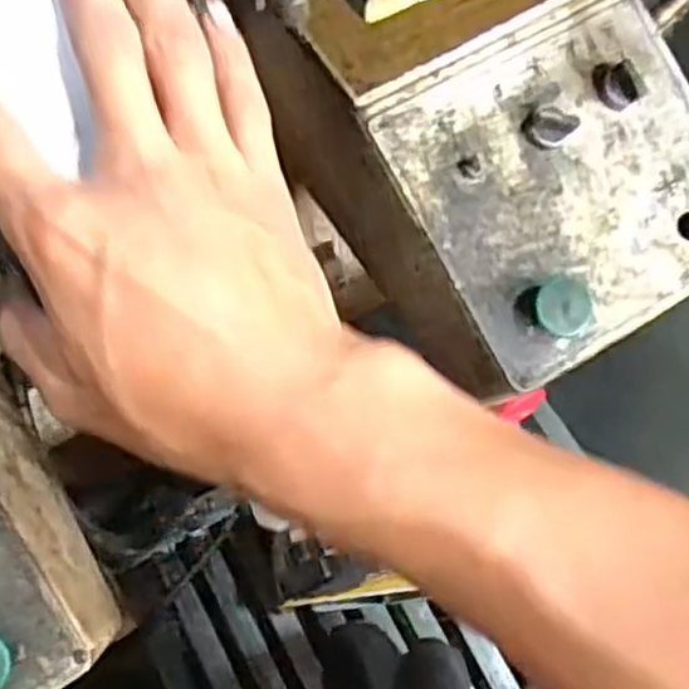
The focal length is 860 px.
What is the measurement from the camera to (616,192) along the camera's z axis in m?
0.60

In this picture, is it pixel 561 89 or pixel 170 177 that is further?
pixel 561 89

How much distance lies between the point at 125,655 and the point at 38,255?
875 millimetres

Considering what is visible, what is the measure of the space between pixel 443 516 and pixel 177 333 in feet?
0.29

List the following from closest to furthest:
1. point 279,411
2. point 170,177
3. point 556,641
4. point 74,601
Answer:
point 556,641, point 279,411, point 170,177, point 74,601

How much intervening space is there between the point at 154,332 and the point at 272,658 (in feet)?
2.74

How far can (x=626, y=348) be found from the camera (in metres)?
1.42

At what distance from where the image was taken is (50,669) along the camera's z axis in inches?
20.32

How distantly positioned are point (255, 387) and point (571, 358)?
0.39 metres

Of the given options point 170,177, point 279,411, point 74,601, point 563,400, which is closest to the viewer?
point 279,411

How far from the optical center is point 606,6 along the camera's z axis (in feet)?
2.00

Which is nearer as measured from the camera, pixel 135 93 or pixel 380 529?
pixel 380 529

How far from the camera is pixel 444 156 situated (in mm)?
581

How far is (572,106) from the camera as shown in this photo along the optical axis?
602mm

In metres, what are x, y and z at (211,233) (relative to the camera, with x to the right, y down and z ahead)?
(-0.040, -0.033, 0.260)

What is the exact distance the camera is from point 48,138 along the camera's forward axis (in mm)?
287

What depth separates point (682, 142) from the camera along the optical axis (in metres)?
0.61

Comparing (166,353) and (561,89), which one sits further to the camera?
(561,89)

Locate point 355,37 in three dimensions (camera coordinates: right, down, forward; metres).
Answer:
(0.007, -0.210, 0.590)

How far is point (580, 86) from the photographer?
0.60 meters

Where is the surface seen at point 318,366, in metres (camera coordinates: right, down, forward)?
(-0.007, 0.006, 0.247)

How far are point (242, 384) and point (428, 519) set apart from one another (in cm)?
6.4

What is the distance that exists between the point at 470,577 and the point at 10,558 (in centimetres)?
38.2
